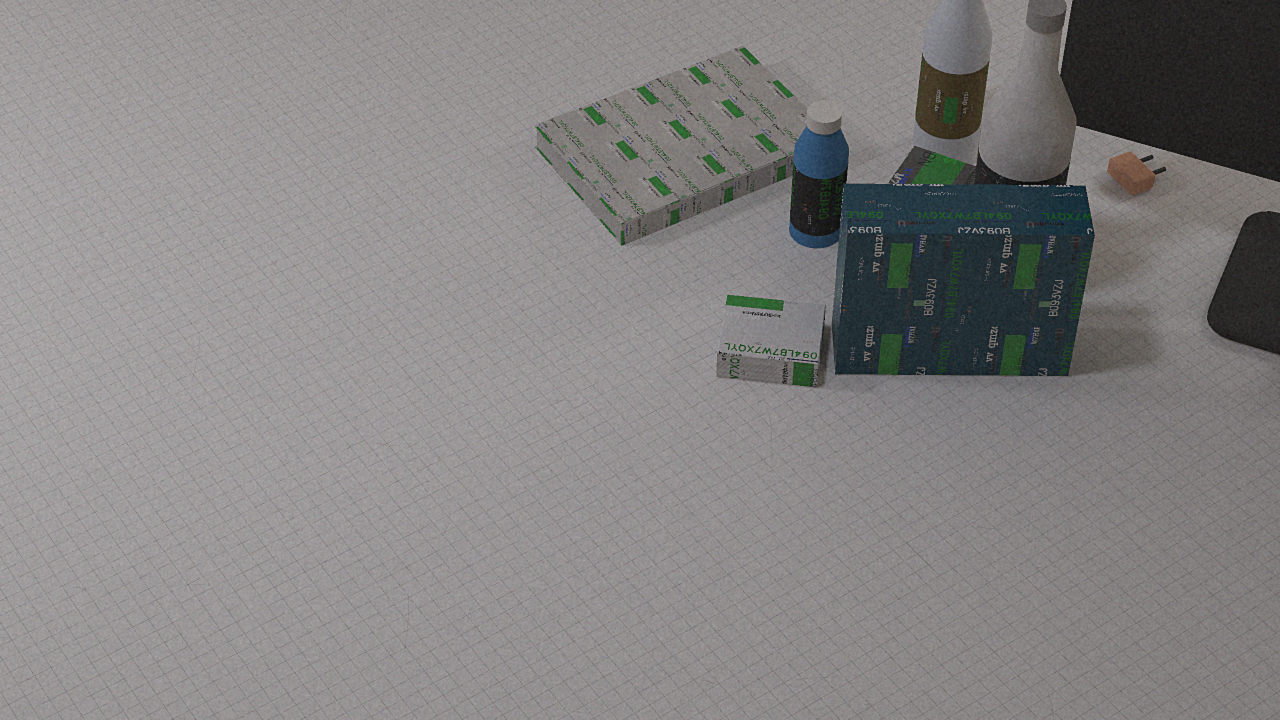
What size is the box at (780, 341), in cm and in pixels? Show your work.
True span ≈ 8.5 cm
Endpoints: (720, 335), (821, 346)
Apparent span = √((821 - 720)² + (346 - 335)²) = 102 px
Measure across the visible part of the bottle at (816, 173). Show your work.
True span ≈ 4.6 cm
Endpoints: (793, 172), (846, 176)
Apparent span = √((846 - 793)² + (176 - 172)²) = 53 px
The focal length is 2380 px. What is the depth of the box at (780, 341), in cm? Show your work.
Distance = focal length × true span / apparent span = 2380 × 8.5 / 102 = 198.3 cm
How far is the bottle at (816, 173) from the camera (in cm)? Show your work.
Distance = focal length × true span / apparent span = 2380 × 4.6 / 53 = 206.6 cm
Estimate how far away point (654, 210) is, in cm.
211.1
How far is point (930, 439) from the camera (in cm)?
195.4
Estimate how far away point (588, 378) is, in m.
2.00
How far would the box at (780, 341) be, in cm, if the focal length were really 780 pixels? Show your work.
Distance = focal length × true span / apparent span = 780 × 8.5 / 102 = 65.0 cm
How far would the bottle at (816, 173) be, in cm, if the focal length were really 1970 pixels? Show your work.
Distance = focal length × true span / apparent span = 1970 × 4.6 / 53 = 171.0 cm
